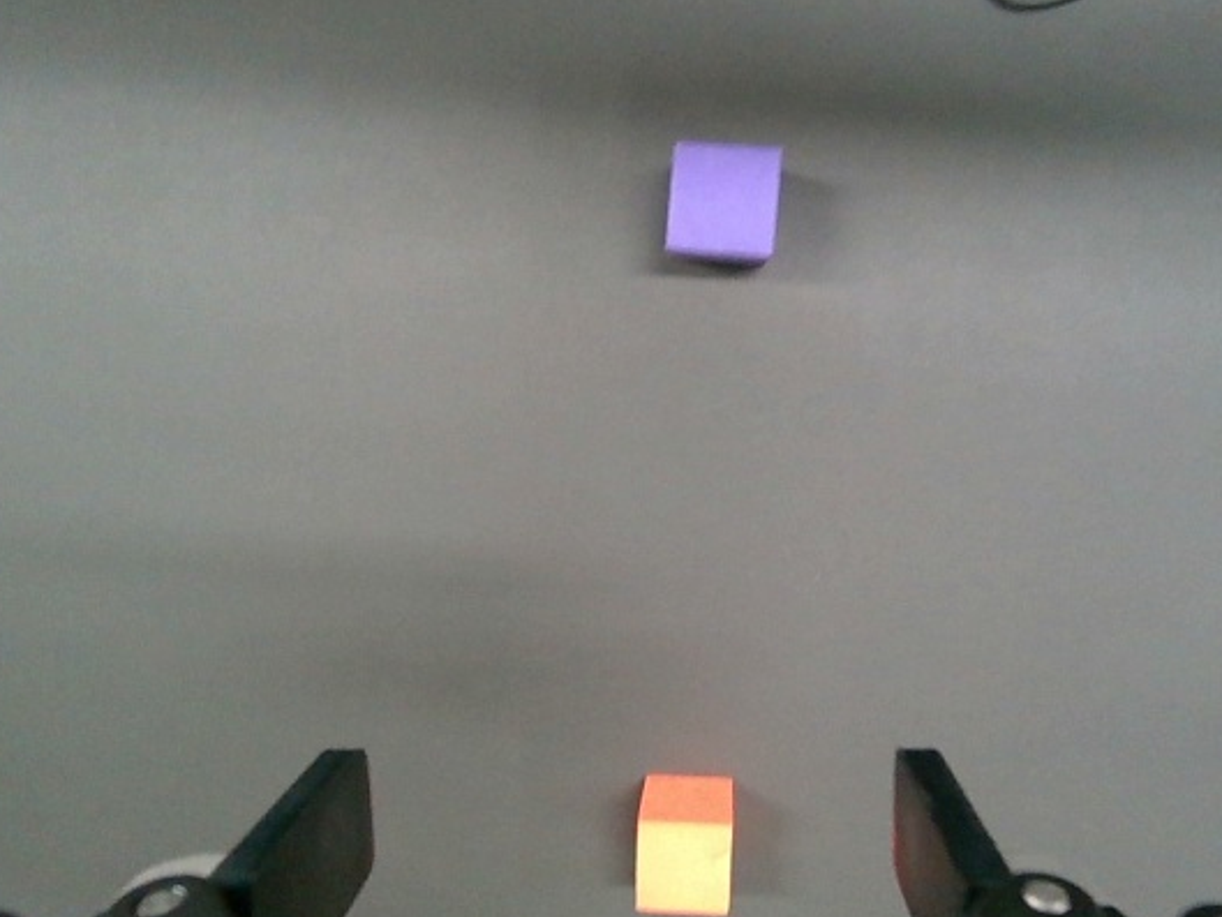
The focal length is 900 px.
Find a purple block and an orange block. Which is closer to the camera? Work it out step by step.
Purple block: at (726, 185), depth ≈ 50.6 cm
Orange block: at (684, 818), depth ≈ 56.6 cm
Depths: 50.6 < 56.6
Answer: purple block
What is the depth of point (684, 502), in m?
0.590
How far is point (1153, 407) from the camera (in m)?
0.567
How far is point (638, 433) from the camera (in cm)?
58.6
